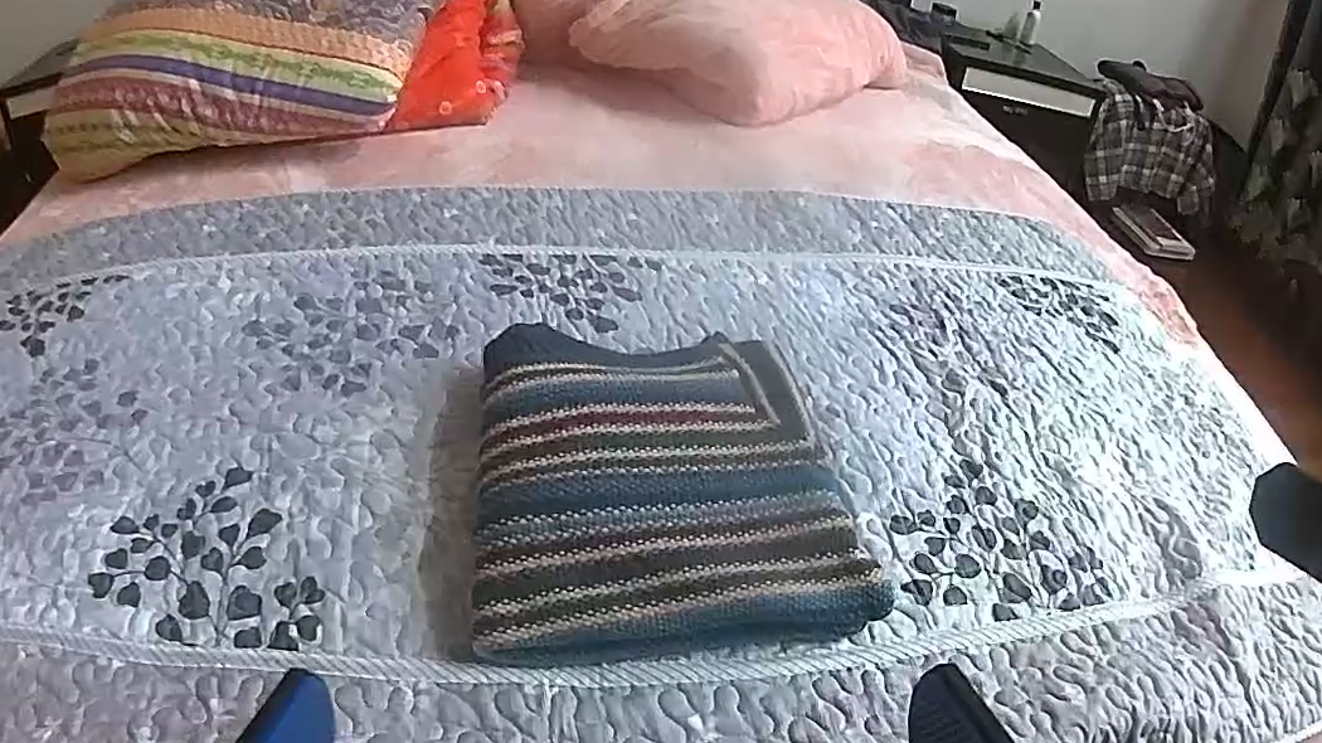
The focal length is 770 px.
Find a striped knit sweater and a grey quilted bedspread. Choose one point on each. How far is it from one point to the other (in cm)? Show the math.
Striped knit sweater: at (659, 509), depth ≈ 48.1 cm
Grey quilted bedspread: at (116, 484), depth ≈ 52.5 cm
Difference in the image plane ≈ 43.1 cm
Depth difference = 52.5 - 48.1 = 4.4 cm
Straight-line distance = sqrt(difference in the image plane^2 + depth difference^2) = sqrt(43.1^2 + 4.4^2) = 43.3 cm
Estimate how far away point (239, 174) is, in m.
0.926
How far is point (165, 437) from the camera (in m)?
0.563
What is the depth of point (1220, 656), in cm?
46.4
